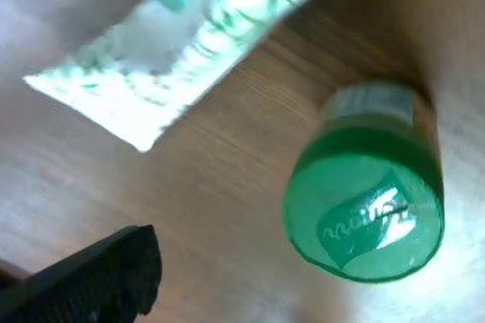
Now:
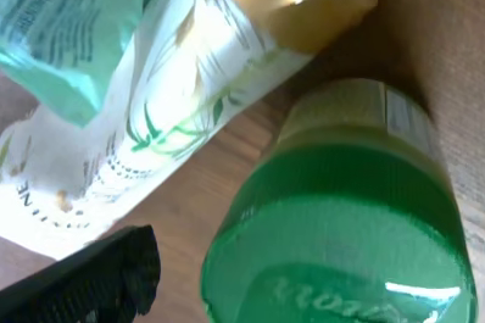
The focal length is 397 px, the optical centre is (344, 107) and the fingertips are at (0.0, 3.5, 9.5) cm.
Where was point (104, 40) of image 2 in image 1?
out of view
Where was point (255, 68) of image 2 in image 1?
out of view
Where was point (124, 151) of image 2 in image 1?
[204, 33]
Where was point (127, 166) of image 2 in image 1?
[204, 45]
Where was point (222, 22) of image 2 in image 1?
out of view
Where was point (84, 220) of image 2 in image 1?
[169, 95]
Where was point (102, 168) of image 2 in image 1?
[186, 49]
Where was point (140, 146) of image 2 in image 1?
[216, 29]
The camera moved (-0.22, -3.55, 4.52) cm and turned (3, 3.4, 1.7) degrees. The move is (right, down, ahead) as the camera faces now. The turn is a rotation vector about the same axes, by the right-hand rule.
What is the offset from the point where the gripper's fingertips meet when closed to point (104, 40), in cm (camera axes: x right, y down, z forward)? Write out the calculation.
Same point in image 1: out of view, so can't triangulate
Depth ≈ 12.3 cm
Right of the camera = (x − centre x) × depth ÷ focal length = (104 − 344) × 12.3 ÷ 397 = -7.4 cm
Down from the camera = (y − centre y) × depth ÷ focal length = (40 − 107) × 12.3 ÷ 397 = -2.1 cm
From the fingertips = (right, down, depth) − fingertips = (-7.4, -2.1, 12.3) − (0.0, 3.5, 9.5) = (-7.4, -5.6, 2.8) cm
Is that point where the fingertips would close? no
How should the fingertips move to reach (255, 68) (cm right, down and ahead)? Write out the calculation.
Same point in image 1: out of view, so can't triangulate
Depth ≈ 11.3 cm
Right of the camera = (x − centre x) × depth ÷ focal length = (255 − 344) × 11.3 ÷ 397 = -2.5 cm
Down from the camera = (y − centre y) × depth ÷ focal length = (68 − 107) × 11.3 ÷ 397 = -1.1 cm
From the fingertips = (right, down, depth) − fingertips = (-2.5, -1.1, 11.3) − (0.0, 3.5, 9.5) = (-2.5, -4.6, 1.8) cm
Is that point where the fingertips would close? no
